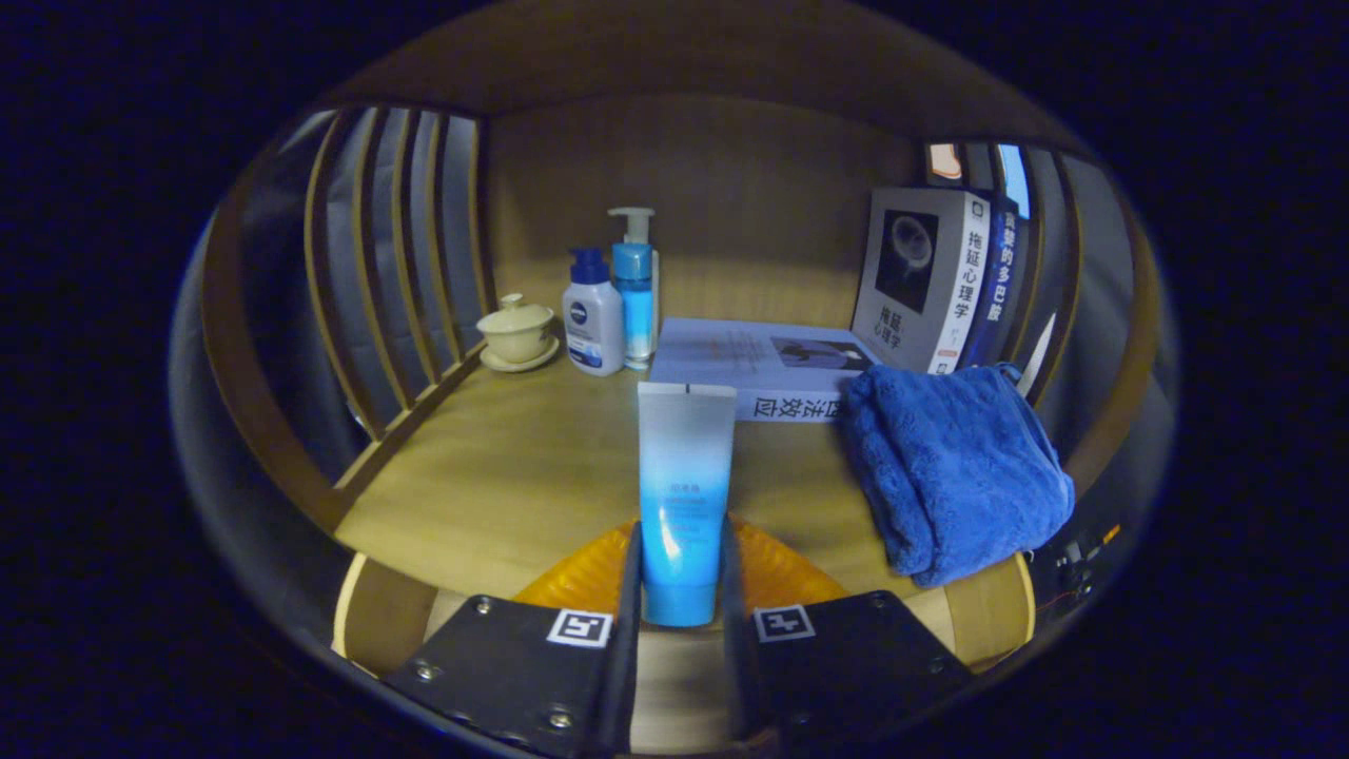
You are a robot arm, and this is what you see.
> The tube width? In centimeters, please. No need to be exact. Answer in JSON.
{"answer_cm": 3}
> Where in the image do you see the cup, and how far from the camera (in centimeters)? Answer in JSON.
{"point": [516, 329], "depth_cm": 30}
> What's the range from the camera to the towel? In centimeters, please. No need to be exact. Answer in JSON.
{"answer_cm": 14}
